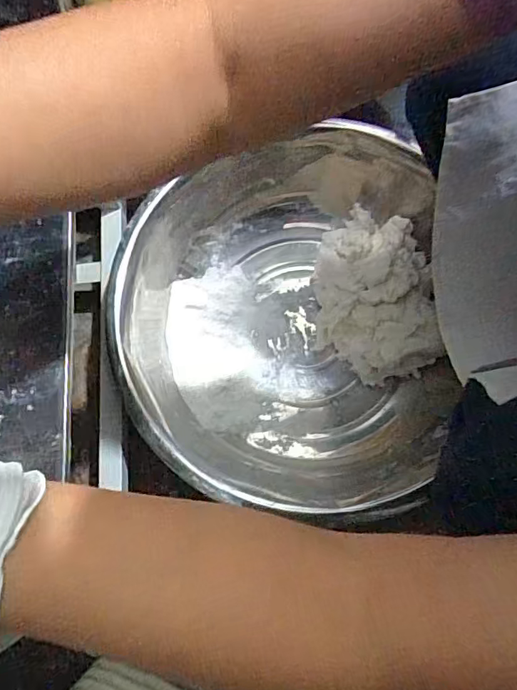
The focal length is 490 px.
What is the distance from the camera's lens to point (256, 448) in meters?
0.61

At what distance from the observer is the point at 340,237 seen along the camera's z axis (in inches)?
24.53

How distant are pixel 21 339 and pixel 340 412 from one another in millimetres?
423

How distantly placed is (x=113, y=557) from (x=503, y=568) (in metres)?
0.17

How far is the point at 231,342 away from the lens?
26.29 inches

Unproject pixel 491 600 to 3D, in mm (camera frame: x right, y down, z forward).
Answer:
(100, 110, 208)

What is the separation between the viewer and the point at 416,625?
210 mm

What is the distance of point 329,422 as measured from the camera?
0.64 meters

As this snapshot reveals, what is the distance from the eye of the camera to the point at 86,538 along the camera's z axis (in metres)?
0.19

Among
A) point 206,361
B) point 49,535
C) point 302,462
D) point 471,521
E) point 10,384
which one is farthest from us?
point 206,361

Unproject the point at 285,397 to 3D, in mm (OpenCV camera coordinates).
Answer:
(36, 72, 661)

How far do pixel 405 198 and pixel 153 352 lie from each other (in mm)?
405

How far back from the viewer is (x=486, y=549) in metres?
0.23

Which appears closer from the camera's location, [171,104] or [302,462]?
[171,104]

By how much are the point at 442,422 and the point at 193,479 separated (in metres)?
0.30

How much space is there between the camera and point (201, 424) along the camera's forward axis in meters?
0.62

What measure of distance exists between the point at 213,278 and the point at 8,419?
1.311 feet

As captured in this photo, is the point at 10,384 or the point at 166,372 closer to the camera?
the point at 10,384

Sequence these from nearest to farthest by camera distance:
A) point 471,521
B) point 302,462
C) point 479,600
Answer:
point 479,600, point 471,521, point 302,462

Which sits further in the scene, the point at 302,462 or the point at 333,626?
the point at 302,462

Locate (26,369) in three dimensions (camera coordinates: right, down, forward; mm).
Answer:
(-161, 17, 338)

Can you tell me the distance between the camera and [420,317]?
0.59m

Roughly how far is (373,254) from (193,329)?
253 millimetres
